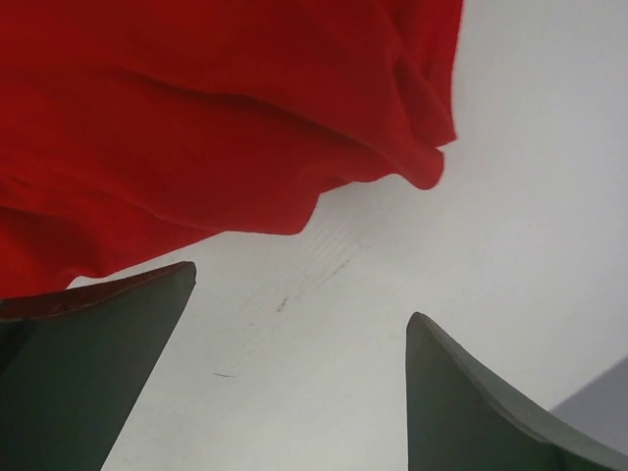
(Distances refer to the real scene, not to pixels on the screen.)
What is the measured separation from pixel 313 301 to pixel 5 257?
15.2cm

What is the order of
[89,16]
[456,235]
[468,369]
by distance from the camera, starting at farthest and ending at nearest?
[456,235] → [89,16] → [468,369]

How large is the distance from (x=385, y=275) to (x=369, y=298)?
1.9 cm

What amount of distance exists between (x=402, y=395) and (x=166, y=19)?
287mm

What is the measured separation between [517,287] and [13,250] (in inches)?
12.16

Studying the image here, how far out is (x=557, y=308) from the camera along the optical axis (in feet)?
1.027

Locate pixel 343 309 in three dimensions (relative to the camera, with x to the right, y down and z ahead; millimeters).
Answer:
(18, 43, 241)

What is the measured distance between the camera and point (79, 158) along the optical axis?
0.504ft

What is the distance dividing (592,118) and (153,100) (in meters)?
0.248

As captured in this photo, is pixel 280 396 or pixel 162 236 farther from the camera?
pixel 280 396

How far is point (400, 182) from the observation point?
8.34 inches

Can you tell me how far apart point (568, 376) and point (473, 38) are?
1.103 feet

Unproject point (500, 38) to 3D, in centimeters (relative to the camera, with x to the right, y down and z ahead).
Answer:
(9.3, -10.1, 19.0)

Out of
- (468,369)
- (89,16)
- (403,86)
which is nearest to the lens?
(468,369)

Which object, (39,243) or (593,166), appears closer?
(39,243)

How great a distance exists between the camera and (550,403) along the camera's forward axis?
0.381 metres

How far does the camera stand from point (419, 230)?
9.05 inches

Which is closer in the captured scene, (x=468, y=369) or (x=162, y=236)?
(x=468, y=369)

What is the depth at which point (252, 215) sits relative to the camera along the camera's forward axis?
0.596 ft

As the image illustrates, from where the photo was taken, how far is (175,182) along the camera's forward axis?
166 millimetres

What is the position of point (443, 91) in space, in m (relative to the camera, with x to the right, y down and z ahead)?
(0.064, -0.074, 0.190)

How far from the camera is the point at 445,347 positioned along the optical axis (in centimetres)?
10.6

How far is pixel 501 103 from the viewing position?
207 mm
